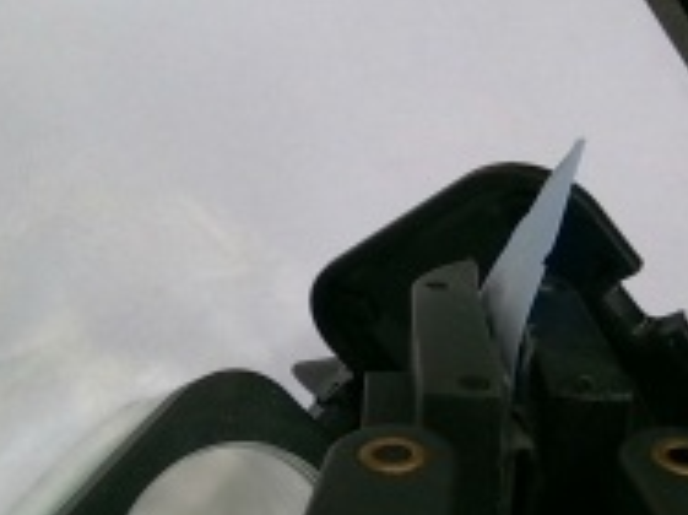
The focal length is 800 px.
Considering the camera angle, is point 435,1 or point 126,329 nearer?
point 126,329

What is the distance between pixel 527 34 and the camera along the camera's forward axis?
14.55 inches

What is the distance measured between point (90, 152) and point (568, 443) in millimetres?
215

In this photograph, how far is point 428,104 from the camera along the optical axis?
33.2 centimetres

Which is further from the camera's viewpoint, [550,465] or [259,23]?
[259,23]

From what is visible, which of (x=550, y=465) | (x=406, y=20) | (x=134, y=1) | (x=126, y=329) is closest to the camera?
(x=550, y=465)

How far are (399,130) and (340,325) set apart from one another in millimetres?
162

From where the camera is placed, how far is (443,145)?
331mm

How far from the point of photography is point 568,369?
85mm

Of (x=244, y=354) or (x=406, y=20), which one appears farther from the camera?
(x=406, y=20)

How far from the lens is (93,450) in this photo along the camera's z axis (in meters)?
0.24

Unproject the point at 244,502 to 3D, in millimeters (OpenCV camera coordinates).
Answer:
(-32, 80, 257)

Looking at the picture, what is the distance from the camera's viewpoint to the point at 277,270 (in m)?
0.28

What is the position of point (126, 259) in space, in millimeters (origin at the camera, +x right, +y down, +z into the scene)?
(-68, 1, 259)

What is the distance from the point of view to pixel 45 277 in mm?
246

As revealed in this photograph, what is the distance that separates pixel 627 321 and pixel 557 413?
0.205 feet

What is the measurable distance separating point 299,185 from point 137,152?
5.8 cm

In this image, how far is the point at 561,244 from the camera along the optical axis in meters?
0.13

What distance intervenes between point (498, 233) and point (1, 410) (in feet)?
0.53

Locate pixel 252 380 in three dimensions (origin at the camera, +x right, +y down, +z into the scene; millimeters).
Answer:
(-20, 28, 181)

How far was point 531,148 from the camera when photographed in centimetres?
35.4

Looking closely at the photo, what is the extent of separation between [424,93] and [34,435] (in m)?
0.20

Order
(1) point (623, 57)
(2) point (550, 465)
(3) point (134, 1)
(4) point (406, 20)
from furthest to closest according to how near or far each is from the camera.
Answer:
(1) point (623, 57) → (4) point (406, 20) → (3) point (134, 1) → (2) point (550, 465)
